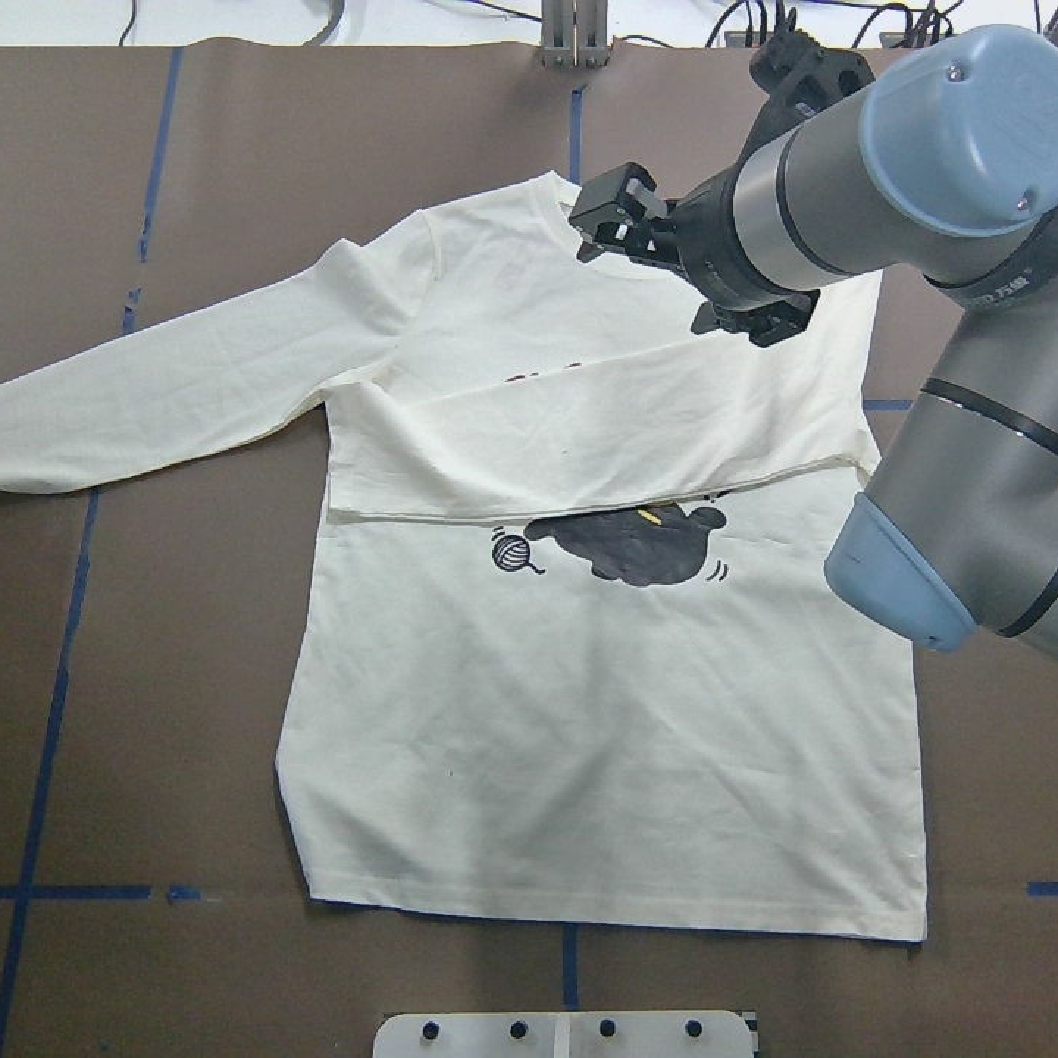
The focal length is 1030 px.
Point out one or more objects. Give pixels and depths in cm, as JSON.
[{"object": "aluminium frame post", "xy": [573, 33], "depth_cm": 99.0}]
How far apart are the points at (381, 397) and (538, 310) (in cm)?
16.9
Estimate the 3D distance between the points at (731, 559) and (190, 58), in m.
0.74
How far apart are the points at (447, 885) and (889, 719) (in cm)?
35.8
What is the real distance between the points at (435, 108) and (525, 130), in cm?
9.5
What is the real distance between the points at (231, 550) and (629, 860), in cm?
40.9
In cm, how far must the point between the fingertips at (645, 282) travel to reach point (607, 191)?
10.6
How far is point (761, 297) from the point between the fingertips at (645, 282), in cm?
15.3
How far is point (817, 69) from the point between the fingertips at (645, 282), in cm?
18.6
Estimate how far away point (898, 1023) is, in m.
0.73
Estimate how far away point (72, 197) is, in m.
0.97
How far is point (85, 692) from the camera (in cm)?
80.2
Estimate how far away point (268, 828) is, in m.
0.77
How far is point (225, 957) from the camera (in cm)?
73.5
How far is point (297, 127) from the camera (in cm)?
100.5
